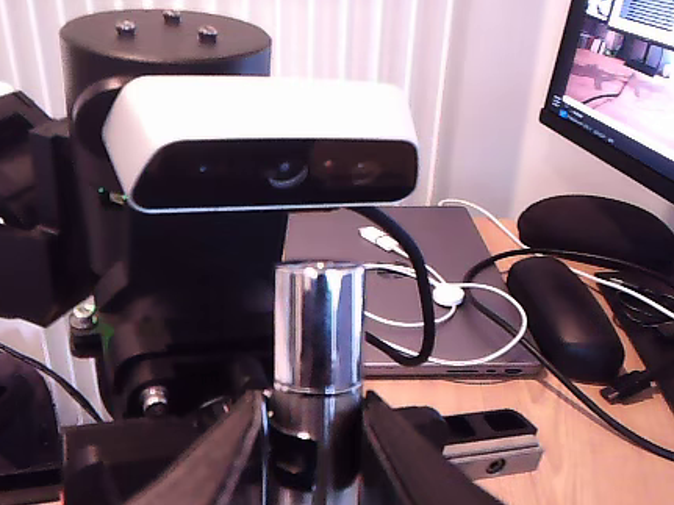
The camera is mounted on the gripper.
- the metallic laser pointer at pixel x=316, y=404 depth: 11.9 cm.
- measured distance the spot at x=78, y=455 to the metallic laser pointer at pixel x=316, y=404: 5.4 cm.
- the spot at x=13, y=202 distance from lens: 22.2 cm.
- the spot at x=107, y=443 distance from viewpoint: 14.3 cm.
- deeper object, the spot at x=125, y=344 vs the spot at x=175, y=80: The spot at x=125, y=344.
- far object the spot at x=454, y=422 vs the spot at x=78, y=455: The spot at x=454, y=422.
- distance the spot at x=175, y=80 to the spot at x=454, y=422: 12.3 cm.
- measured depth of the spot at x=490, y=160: 97.0 cm.
